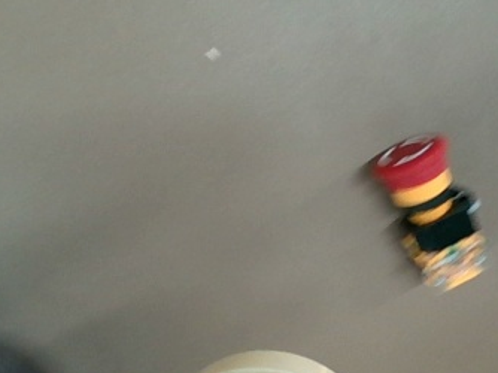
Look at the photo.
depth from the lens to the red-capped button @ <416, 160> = 286 millimetres
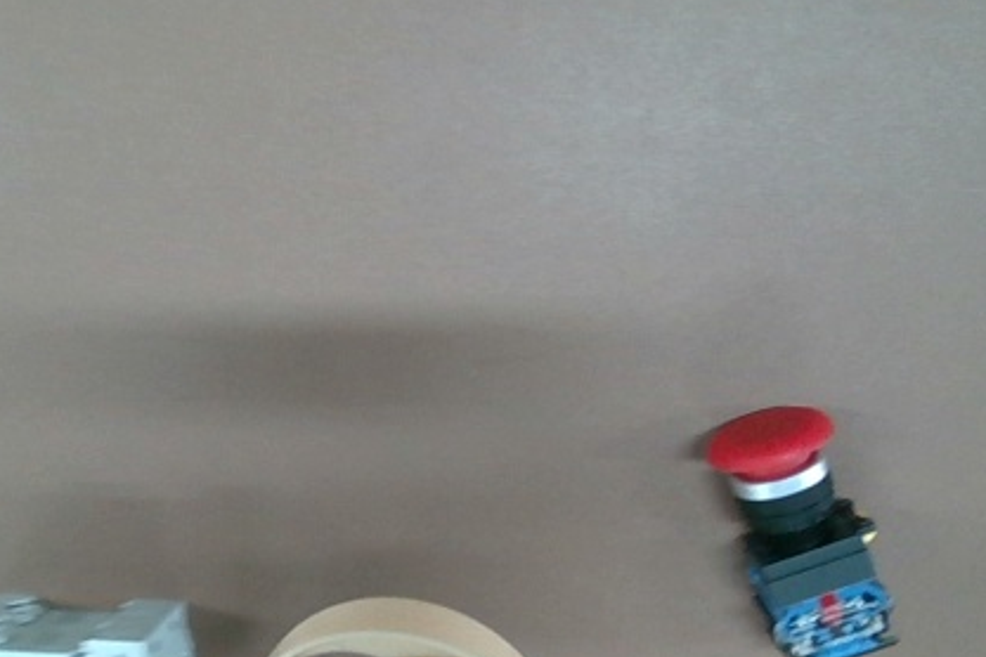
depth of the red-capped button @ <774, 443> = 271 millimetres
